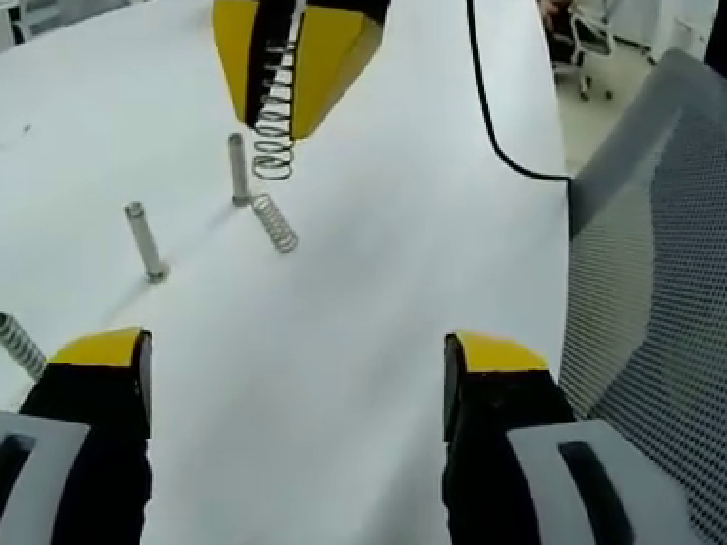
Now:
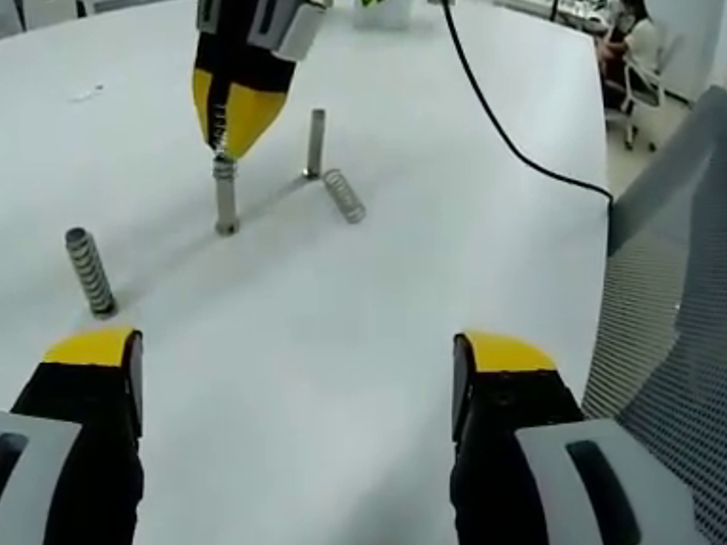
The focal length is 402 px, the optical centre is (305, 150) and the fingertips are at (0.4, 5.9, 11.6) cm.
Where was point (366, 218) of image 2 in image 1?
[301, 244]
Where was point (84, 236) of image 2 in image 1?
[6, 320]
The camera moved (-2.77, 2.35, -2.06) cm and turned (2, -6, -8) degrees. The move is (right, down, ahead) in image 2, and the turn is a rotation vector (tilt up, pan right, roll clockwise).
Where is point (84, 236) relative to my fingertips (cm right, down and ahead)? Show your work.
Same point in image 1: (6, 320)
Lens distortion: too large to triangulate
Depth by eye ≈ 17.0 cm
Right of the camera ≈ -10.6 cm
Down from the camera ≈ 4.1 cm
From the fingertips = (right, down, depth) - fingertips = (-10.6, 4.1, 17.0) - (0.4, 5.9, 11.6) = (-11.0, -1.8, 5.4) cm
Is that point where the fingertips would close? no
